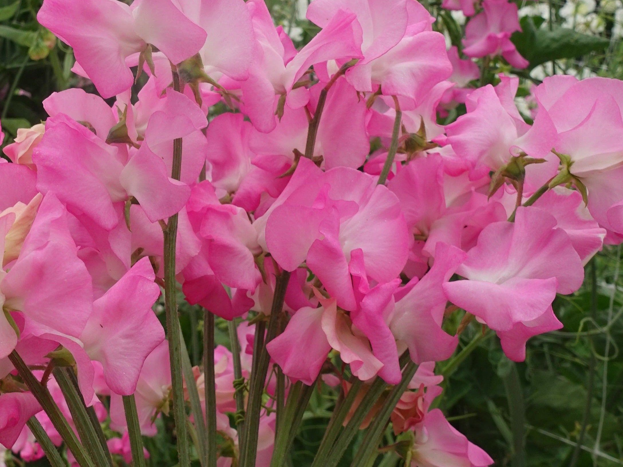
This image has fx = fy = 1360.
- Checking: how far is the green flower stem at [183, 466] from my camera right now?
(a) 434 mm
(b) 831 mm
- a
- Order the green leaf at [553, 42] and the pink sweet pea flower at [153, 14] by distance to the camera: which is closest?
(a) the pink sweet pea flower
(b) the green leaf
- a
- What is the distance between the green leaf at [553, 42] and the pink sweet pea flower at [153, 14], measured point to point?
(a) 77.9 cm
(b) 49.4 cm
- b
